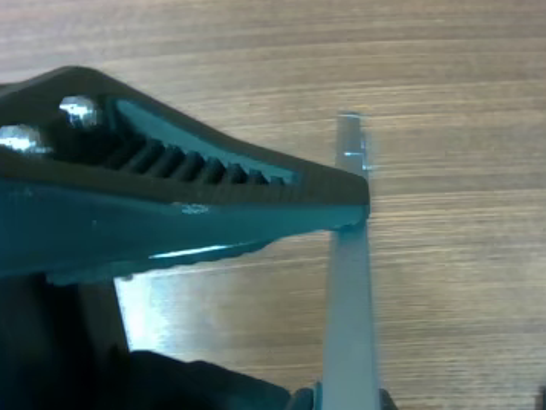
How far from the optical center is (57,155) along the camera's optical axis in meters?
0.098

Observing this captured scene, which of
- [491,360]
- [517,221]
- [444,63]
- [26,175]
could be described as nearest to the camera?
[26,175]

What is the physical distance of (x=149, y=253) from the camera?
0.291 feet

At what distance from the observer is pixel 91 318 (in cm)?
14.8

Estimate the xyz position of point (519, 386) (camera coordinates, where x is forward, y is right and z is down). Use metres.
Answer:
(0.287, 0.154, 0.113)

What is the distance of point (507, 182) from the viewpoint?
1.115 ft

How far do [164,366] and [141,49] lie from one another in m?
0.335

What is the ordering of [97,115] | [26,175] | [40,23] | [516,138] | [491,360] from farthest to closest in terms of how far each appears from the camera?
[40,23] → [516,138] → [491,360] → [97,115] → [26,175]

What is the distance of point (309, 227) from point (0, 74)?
1.418 ft

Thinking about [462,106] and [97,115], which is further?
[462,106]

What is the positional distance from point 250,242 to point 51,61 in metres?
0.412

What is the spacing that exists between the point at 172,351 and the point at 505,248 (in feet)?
0.769

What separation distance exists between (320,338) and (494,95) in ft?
0.748

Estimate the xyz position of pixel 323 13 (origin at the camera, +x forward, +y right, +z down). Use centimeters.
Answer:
(42.4, 4.4, -16.1)

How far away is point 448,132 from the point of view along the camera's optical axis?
0.363 meters

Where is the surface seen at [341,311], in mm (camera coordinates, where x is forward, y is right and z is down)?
(89, 13, 19)

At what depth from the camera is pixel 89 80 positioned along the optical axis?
120mm

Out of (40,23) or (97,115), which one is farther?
(40,23)

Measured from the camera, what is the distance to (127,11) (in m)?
0.455

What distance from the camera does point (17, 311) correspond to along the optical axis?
118 mm

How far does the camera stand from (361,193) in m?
0.104

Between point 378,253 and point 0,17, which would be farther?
point 0,17

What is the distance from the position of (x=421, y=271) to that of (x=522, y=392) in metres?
0.098
